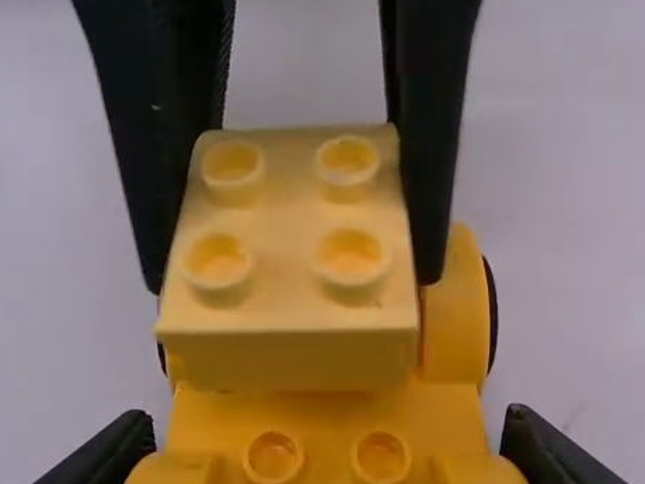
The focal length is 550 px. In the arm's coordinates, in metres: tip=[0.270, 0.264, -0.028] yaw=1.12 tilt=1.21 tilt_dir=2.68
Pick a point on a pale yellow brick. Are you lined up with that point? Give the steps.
Pale yellow brick: pixel (293, 275)
Going straight down, the gripper lands at: (325, 439)
Error right in the picture ≈ -0.004 m
Error up in the picture ≈ 0.007 m
Picture right, in the arm's axes = (cos(yaw), sin(yaw)) = (cos(1.12), sin(1.12)) = (0.436, 0.900)
Picture up, in the arm's axes = (-sin(yaw), cos(yaw)) = (-0.900, 0.436)
Move = error right · picture right + error up · picture up = -0.004 · (0.436, 0.900) + 0.007 · (-0.900, 0.436) = (-0.008, -0.001) m
Target = tip + move = (0.270, 0.264) + (-0.008, -0.001) = (0.262, 0.263) m
Length of the move = √((-0.008)² + (-0.001)²) = 0.008 m
Lined up (within 0.02 m)? 0.008 < 0.02, so yes
